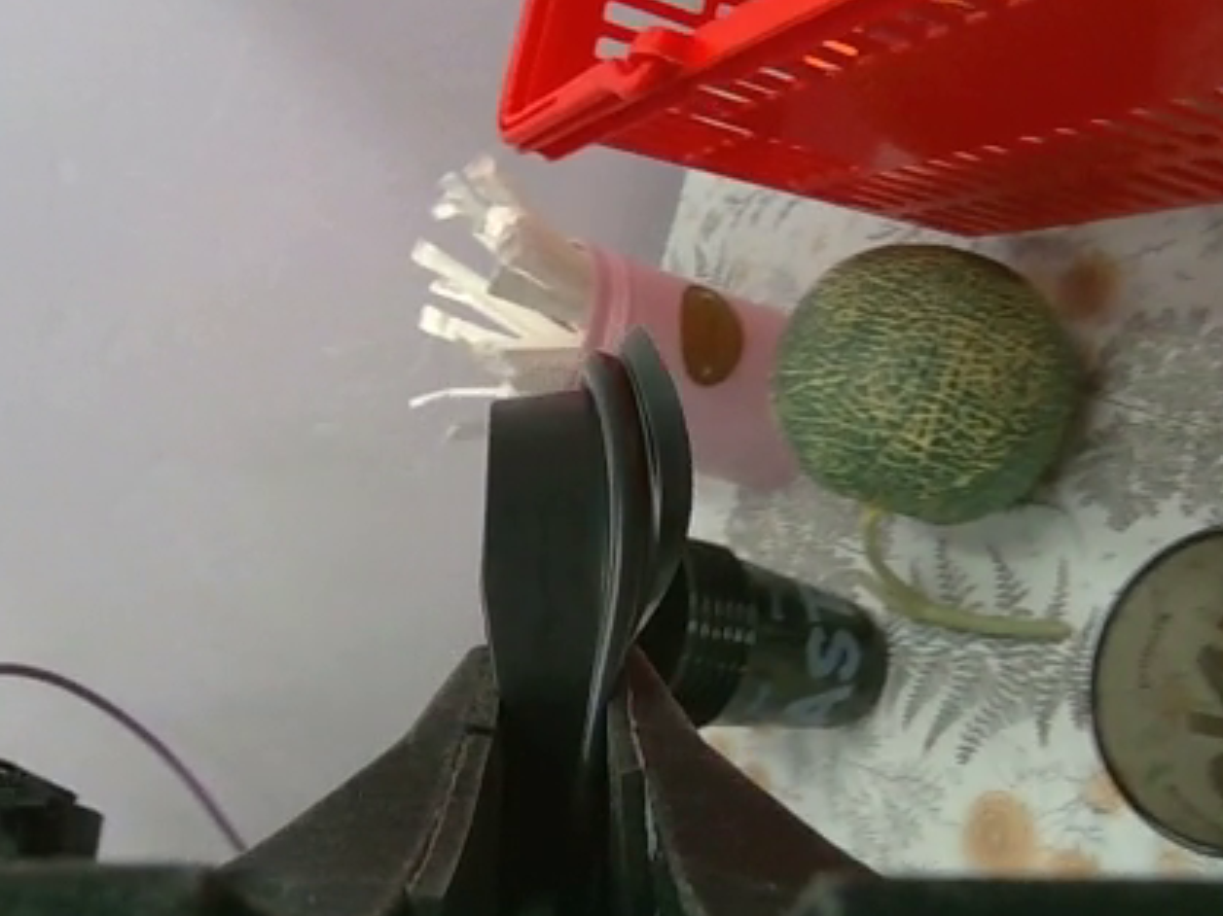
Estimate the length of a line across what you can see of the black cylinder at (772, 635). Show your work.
Real size ≈ 7.0 cm
Endpoints: (736, 722), (795, 583)
Size in pixels = √((795 - 736)² + (722 - 583)²) = 151 px
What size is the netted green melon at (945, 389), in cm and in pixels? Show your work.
Real size ≈ 11.8 cm
Endpoints: (789, 321), (1064, 441)
Size in pixels = √((1064 - 789)² + (441 - 321)²) = 300 px
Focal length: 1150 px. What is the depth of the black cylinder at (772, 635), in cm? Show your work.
Distance from the camera = focal length · real size / size in pixels = 1150 · 7.0 / 151 = 53.3 cm
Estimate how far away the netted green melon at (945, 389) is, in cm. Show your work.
Distance from the camera = focal length · real size / size in pixels = 1150 · 11.8 / 300 = 45.2 cm
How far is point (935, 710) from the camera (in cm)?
52.0
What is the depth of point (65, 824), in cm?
42.9
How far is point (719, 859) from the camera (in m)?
0.079
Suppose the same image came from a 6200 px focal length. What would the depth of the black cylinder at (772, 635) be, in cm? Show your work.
Distance from the camera = focal length · real size / size in pixels = 6200 · 7.0 / 151 = 287.4 cm
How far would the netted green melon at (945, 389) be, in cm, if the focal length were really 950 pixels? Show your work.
Distance from the camera = focal length · real size / size in pixels = 950 · 11.8 / 300 = 37.4 cm
